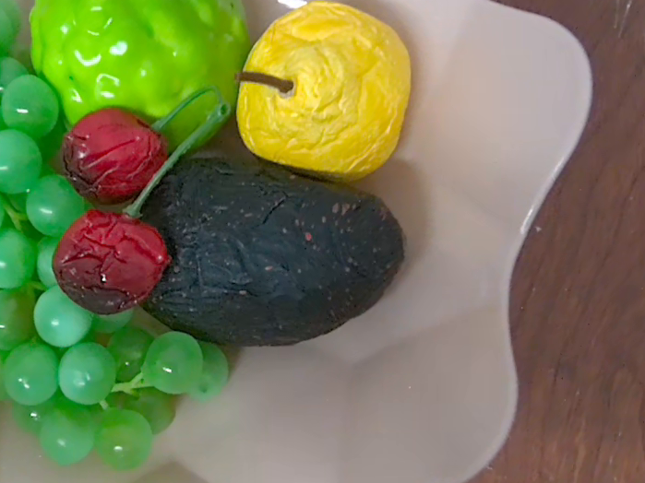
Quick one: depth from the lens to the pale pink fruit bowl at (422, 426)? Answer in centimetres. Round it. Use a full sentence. Along the camera's viewing axis, the pale pink fruit bowl at (422, 426) is 18 centimetres out.
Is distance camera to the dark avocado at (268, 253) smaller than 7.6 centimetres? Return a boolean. False
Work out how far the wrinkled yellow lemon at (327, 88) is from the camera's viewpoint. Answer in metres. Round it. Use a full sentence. Along the camera's viewing axis, the wrinkled yellow lemon at (327, 88) is 0.18 metres out.
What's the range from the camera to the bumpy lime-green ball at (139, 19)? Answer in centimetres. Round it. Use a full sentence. The camera is separated from the bumpy lime-green ball at (139, 19) by 18 centimetres.
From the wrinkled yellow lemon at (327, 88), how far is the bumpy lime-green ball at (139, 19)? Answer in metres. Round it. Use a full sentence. The segment joining the wrinkled yellow lemon at (327, 88) and the bumpy lime-green ball at (139, 19) has a length of 0.06 metres.
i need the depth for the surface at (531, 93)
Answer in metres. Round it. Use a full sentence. Seen from the camera, the surface at (531, 93) lies at a depth of 0.19 metres.
